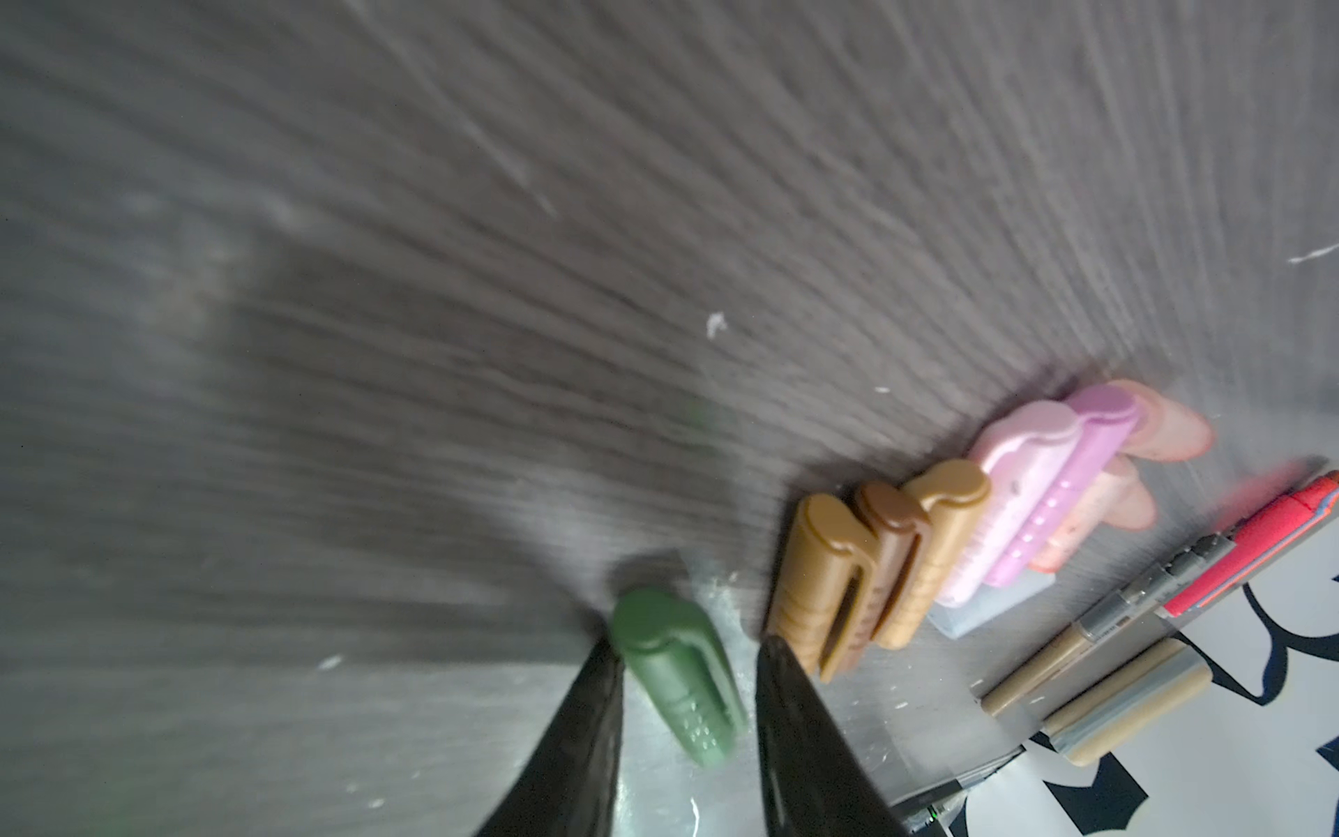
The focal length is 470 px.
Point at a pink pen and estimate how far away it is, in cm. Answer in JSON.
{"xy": [1104, 408], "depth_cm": 9.9}
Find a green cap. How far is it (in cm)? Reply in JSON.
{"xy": [662, 635], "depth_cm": 8.3}
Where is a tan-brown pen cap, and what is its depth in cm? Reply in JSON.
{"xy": [830, 545], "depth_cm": 8.3}
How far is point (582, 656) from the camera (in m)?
0.095
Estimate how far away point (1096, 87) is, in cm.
6.2
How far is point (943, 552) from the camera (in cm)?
10.2
